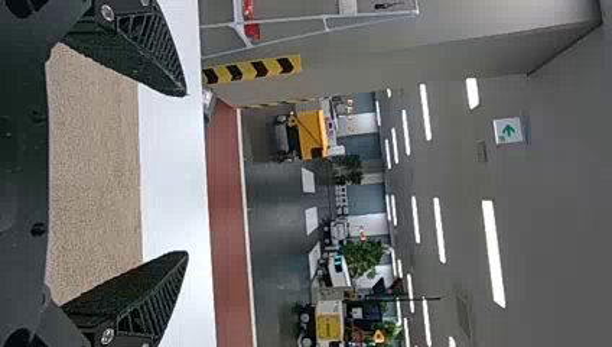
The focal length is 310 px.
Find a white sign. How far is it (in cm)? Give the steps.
Location: (507, 126)
Edges: (495, 132), (521, 129)
Size in the image = sqrt((521 - 495)^2 + (132 - 129)^2) = 26 px
True size ≈ 22.5 cm
Distance = focal length * true size / size in the image = 310 * 22.5 / 26 = 268.3 cm
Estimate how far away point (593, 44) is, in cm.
201.0
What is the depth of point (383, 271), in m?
11.33
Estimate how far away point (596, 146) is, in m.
2.06
